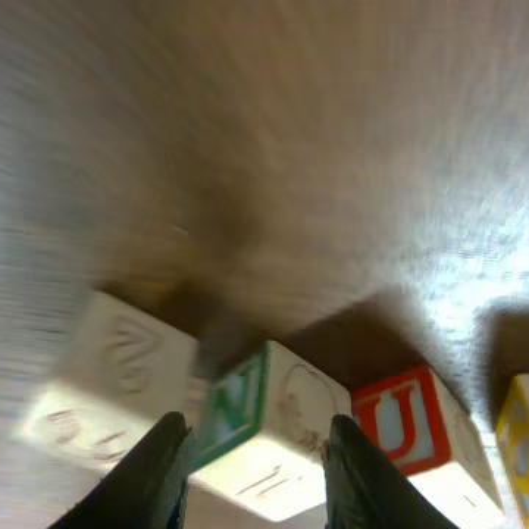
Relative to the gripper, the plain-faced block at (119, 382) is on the left.
